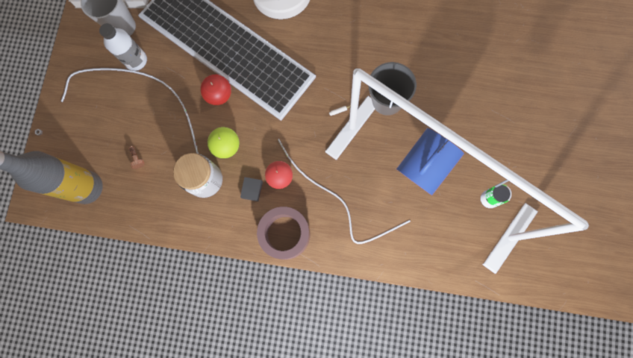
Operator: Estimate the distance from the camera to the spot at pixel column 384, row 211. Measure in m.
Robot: 1.013
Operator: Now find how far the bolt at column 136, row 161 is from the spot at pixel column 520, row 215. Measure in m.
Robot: 0.838
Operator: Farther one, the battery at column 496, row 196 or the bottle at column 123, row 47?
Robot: bottle
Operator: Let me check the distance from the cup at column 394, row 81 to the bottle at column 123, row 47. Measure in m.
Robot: 0.587
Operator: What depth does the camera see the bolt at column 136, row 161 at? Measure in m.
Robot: 1.032
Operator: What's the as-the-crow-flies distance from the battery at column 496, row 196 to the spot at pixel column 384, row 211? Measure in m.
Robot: 0.280
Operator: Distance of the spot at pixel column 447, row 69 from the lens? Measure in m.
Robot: 1.067
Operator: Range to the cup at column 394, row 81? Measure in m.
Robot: 0.853
